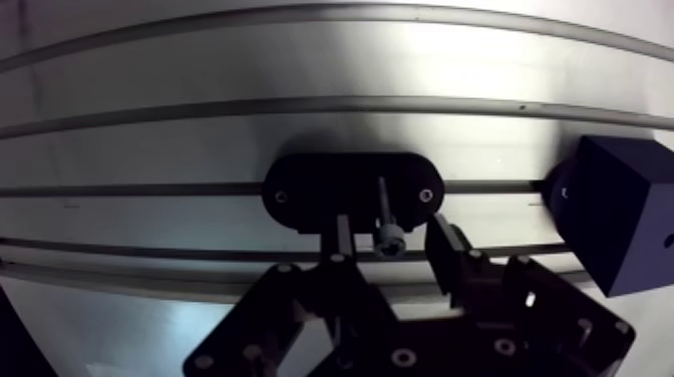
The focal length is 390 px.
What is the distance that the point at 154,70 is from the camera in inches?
7.68

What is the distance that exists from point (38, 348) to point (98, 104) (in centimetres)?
32.3

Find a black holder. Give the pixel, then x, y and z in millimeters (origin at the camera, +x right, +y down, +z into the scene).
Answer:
(320, 191), at (-1, -1, 212)

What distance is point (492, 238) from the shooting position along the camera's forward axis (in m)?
0.24

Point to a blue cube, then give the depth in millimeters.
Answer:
(628, 216), 156 millimeters

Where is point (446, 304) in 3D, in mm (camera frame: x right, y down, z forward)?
(86, 77, 249)

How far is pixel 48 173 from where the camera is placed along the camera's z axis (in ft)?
0.75

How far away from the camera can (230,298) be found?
0.26 meters

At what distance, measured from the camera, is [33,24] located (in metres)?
0.18

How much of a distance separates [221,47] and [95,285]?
210 mm

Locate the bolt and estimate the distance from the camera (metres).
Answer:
(388, 236), 0.173 metres

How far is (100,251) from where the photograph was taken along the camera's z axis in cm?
26.0

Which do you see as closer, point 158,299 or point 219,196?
point 219,196

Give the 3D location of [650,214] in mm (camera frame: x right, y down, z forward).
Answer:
(170, 11, 146)

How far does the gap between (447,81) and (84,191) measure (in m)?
0.25

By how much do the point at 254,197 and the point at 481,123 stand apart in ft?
0.46

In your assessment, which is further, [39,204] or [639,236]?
[39,204]

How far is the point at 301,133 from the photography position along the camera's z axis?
0.691 feet

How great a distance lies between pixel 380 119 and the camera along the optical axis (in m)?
0.20
